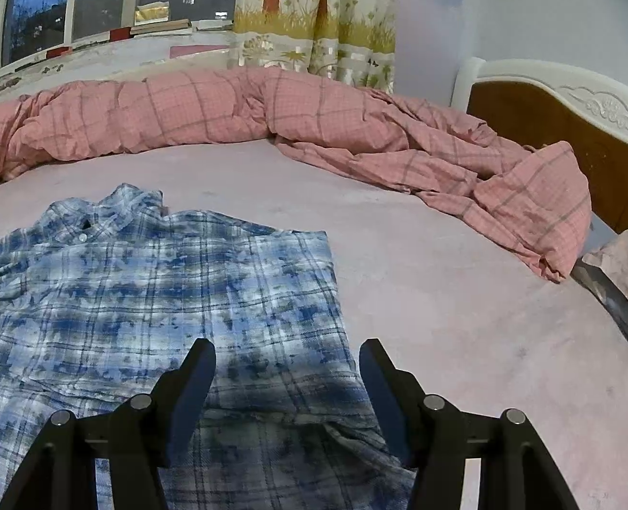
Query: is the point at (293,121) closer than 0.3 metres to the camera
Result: No
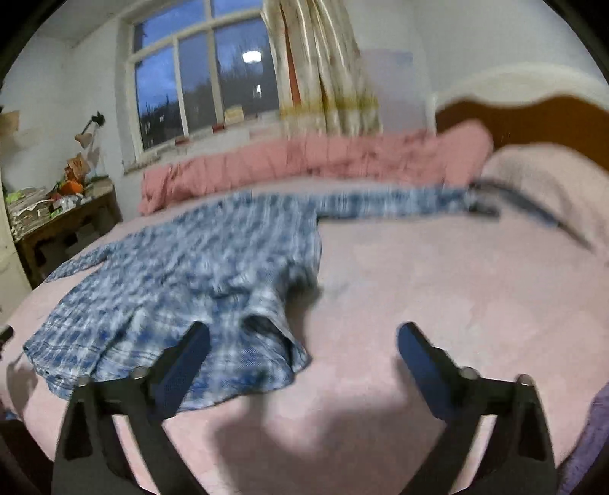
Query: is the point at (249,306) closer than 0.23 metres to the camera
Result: Yes
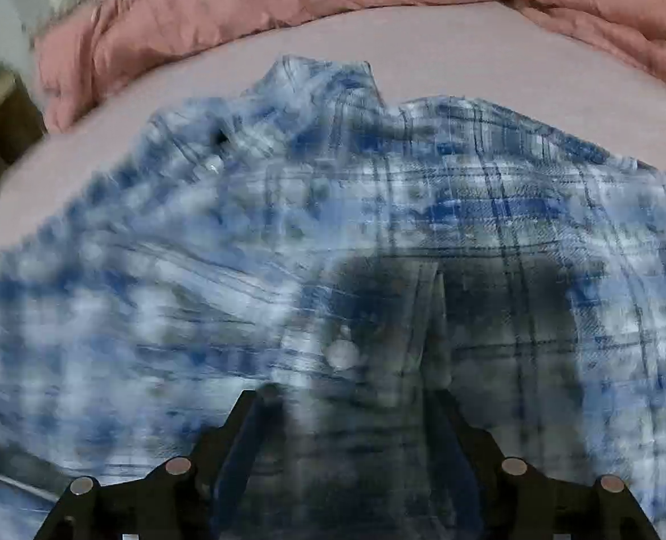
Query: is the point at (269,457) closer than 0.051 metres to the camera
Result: No
